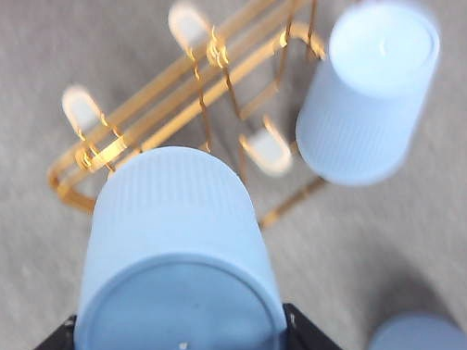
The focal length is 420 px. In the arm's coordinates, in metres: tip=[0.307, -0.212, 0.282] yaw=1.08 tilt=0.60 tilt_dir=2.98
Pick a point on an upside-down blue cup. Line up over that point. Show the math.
Upside-down blue cup: at (182, 296)
Where the gripper would land: (186, 323)
Offset right in the image ≈ 0.004 m
Offset up in the image ≈ 0.008 m
Image right, in the arm's axes = (cos(yaw), sin(yaw)) = (cos(1.08), sin(1.08)) = (0.471, 0.882)
Image up, in the arm's axes = (-sin(yaw), cos(yaw)) = (-0.882, 0.471)
Move = offset right × image right + offset up × image up = 0.004 × (0.471, 0.882) + 0.008 × (-0.882, 0.471) = (-0.005, 0.007) m
Goal = tip + move = (0.307, -0.212) + (-0.005, 0.007) = (0.302, -0.205) m
Distance to move = √((-0.005)² + 0.007²) = 0.009 m
Lined up before the move (within 0.02 m)? 0.009 < 0.02, so yes
